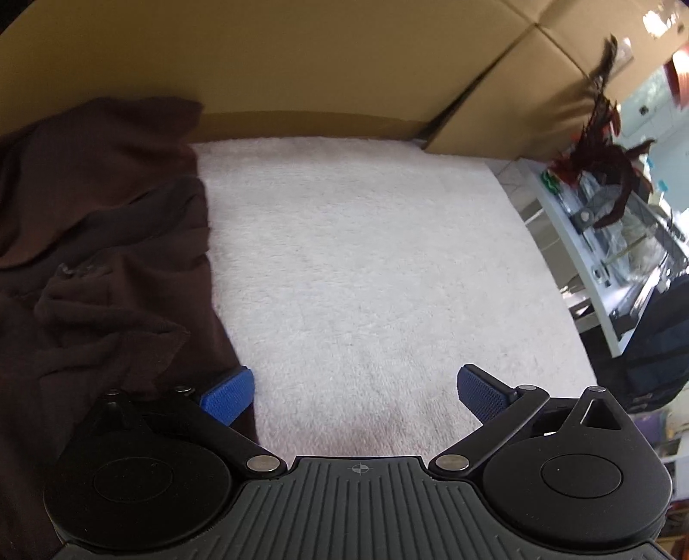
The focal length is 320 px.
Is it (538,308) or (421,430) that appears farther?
(538,308)

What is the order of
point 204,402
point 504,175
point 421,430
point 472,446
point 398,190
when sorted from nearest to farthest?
point 472,446, point 204,402, point 421,430, point 398,190, point 504,175

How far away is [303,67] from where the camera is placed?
0.560 feet

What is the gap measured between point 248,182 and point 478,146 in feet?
0.78

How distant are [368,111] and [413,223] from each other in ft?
0.33

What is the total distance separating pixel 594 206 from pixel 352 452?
434 millimetres

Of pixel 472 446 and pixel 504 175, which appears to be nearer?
pixel 472 446

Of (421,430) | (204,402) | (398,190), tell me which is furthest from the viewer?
(398,190)

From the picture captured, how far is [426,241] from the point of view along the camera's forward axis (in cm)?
24.5

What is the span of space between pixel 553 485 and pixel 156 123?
21.9cm

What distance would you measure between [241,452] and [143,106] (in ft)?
0.58

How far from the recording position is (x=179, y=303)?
0.14 meters

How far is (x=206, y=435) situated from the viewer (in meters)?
0.07

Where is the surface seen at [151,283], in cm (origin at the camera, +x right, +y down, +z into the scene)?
(-9.9, -0.4, 13.1)

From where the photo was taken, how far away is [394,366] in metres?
0.19

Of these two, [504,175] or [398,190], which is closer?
[398,190]

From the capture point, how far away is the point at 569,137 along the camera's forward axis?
31.4cm

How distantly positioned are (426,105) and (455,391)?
9.00 inches

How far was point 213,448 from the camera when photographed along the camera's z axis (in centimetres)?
6.5

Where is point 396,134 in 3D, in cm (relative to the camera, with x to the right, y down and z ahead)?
(3.6, -14.4, 27.0)

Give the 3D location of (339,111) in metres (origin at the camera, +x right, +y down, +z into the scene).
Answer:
(-0.014, -0.140, 0.223)

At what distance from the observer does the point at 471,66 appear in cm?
19.4

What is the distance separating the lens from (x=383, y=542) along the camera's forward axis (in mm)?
39
